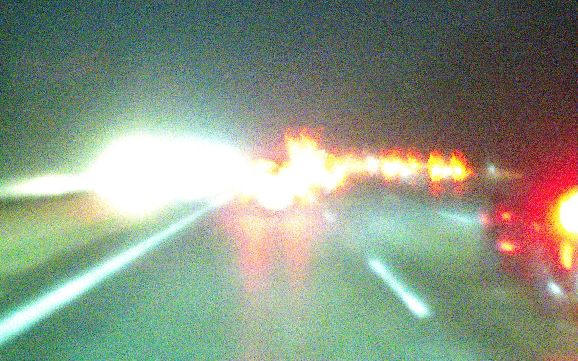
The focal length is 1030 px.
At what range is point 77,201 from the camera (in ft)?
62.6

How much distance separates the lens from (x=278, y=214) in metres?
28.7

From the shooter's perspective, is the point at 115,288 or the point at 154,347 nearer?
the point at 154,347

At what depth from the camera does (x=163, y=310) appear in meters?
10.8

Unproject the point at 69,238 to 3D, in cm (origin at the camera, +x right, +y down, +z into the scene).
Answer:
(-378, 107, 1789)

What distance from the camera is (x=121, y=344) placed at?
343 inches

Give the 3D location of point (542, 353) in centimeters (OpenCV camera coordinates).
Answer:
(215, 148, 871)

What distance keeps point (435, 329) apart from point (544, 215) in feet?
5.63

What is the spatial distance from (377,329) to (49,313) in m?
3.43

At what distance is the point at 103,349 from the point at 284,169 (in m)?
20.4

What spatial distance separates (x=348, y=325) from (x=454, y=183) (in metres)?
63.6

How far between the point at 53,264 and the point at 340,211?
13711mm

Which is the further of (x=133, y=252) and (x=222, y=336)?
(x=133, y=252)

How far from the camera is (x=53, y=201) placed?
17752mm

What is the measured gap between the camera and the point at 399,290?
13094mm

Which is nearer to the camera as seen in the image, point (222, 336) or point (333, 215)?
point (222, 336)

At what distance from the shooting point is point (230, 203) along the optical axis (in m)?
28.8

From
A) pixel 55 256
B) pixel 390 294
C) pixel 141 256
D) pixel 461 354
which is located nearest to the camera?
pixel 461 354

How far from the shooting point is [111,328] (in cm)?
964

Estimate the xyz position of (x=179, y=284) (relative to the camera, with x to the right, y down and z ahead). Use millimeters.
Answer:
(-1393, 1386, 13377)

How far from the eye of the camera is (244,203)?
28.8m

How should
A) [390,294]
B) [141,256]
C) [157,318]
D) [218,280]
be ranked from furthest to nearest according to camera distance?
[141,256] → [218,280] → [390,294] → [157,318]

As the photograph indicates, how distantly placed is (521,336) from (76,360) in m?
3.97
